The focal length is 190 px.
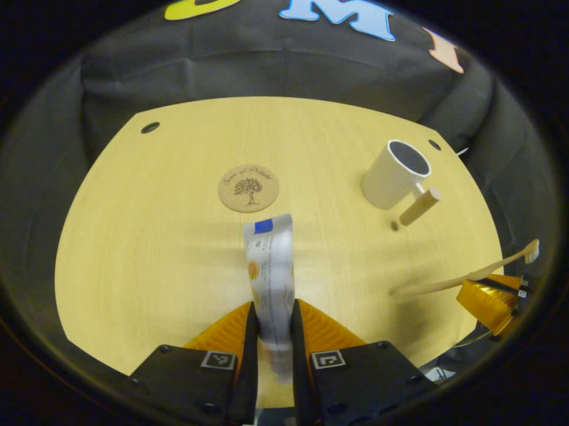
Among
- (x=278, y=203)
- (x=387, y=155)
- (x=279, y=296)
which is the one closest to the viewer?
(x=279, y=296)

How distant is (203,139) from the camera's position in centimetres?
36.1

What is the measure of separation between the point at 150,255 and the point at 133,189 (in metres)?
0.168

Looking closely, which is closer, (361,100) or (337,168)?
(337,168)

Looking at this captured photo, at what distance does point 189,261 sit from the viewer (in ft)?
0.769

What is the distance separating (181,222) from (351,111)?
0.562 meters

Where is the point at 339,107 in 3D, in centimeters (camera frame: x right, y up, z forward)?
(17.5, 37.3, 48.7)

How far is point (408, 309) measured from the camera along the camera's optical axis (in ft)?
0.720

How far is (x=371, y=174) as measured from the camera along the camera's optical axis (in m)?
0.289

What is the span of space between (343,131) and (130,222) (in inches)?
20.09

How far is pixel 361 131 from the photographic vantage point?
16.53 inches

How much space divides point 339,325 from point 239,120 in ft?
1.580

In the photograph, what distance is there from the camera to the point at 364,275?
24.6 centimetres

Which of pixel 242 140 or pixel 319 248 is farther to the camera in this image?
pixel 242 140

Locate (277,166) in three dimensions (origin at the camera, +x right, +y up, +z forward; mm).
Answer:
(-13, 97, 337)

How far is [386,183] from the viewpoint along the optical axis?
0.860 feet

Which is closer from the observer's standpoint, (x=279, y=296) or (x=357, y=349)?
(x=357, y=349)

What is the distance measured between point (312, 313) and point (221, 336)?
6.6 centimetres

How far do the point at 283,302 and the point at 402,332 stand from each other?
0.255m

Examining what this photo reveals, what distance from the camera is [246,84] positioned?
0.541 metres

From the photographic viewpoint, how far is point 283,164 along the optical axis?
0.342 m

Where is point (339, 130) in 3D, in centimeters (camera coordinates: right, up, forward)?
(13.8, 23.2, 41.5)

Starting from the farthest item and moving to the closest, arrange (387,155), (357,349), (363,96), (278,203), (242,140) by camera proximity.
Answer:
(363,96), (242,140), (278,203), (387,155), (357,349)
